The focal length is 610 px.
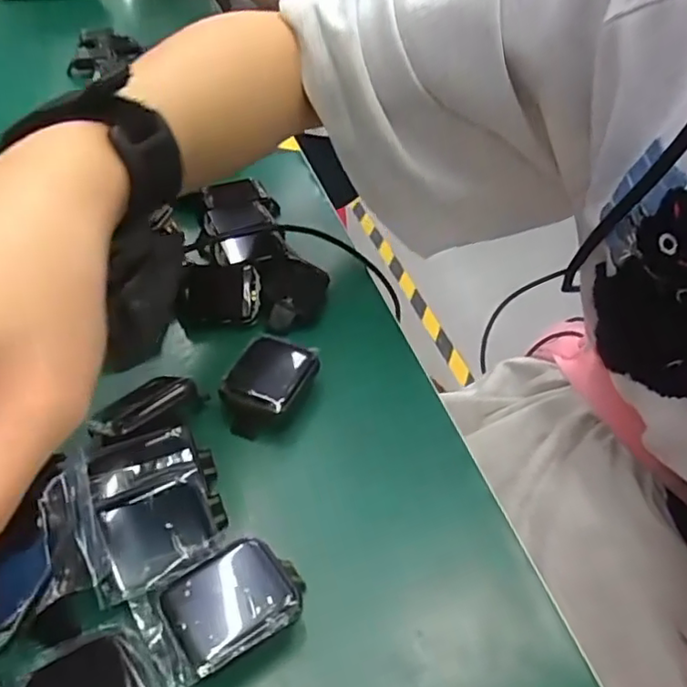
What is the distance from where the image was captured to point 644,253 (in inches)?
9.83

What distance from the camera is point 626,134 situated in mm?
252

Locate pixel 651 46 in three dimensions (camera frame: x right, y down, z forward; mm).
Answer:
(113, -110, 225)

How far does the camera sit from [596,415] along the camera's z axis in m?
0.410

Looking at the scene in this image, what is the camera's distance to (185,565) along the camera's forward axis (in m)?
0.219

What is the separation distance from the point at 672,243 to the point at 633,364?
0.066 m

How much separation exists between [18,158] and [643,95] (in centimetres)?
22.6

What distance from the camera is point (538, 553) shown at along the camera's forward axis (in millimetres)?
372

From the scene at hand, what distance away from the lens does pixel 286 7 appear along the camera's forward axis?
1.005 ft

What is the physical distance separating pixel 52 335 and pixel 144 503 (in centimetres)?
9.5

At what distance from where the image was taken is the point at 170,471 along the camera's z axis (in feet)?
0.749

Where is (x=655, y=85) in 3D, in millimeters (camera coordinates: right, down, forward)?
(119, -99, 233)

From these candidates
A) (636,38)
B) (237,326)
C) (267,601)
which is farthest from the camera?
(237,326)

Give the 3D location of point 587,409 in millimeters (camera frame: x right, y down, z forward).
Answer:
(165, 45, 413)

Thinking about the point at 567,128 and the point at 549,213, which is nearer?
the point at 567,128

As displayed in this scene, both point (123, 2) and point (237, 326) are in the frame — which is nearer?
point (237, 326)

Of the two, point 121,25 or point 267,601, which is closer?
point 267,601

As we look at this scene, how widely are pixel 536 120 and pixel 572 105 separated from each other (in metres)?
0.020

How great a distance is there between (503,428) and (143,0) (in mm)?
799

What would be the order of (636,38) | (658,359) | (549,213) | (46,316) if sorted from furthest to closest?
(549,213) > (658,359) > (636,38) > (46,316)

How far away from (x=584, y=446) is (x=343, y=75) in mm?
270

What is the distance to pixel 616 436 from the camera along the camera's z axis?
1.307 ft

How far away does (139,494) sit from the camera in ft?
0.730
